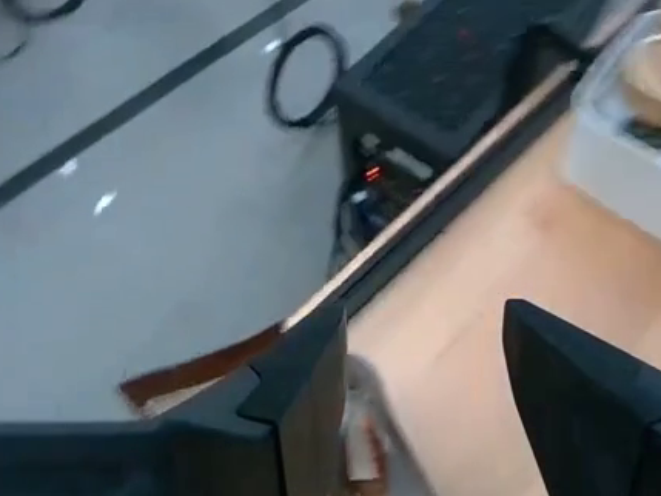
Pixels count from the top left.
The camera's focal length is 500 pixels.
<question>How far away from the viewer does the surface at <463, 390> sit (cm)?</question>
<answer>32.8 centimeters or so.</answer>
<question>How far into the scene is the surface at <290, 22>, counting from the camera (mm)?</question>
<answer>The camera is 1678 millimeters from the surface at <290, 22>.</answer>
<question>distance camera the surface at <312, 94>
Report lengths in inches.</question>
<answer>It's roughly 58.7 inches from the lens.</answer>
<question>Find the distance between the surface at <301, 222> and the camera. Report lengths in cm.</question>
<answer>About 134.0 centimeters from the camera.</answer>
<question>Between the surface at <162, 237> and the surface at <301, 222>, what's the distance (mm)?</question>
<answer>Roughly 365 millimeters.</answer>
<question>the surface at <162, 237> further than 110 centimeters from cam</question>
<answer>Yep.</answer>
